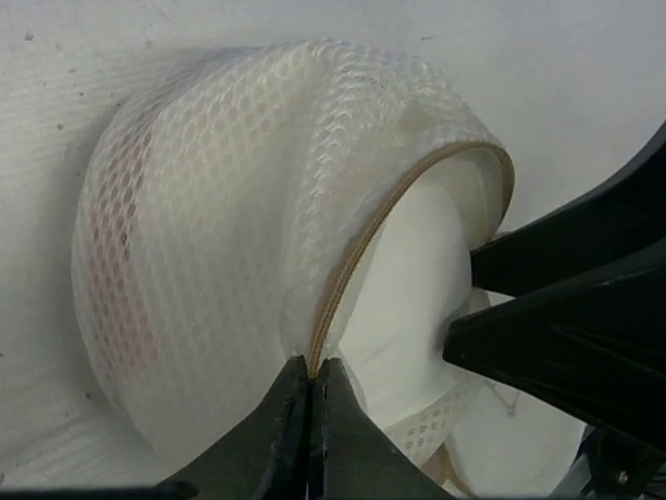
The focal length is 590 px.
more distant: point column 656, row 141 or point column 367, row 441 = Point column 656, row 141
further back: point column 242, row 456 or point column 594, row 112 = Point column 594, row 112
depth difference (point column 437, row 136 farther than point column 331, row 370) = 0.047 meters
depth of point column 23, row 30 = 0.204 meters
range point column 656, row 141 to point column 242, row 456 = 0.217 meters
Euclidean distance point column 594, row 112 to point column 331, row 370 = 0.374 meters
